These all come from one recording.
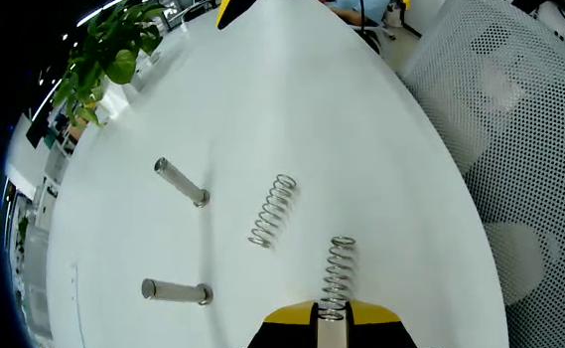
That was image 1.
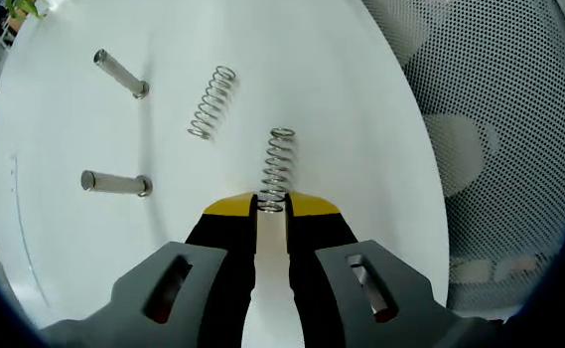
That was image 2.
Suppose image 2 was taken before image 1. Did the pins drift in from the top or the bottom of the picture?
the top
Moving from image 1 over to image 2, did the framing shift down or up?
down
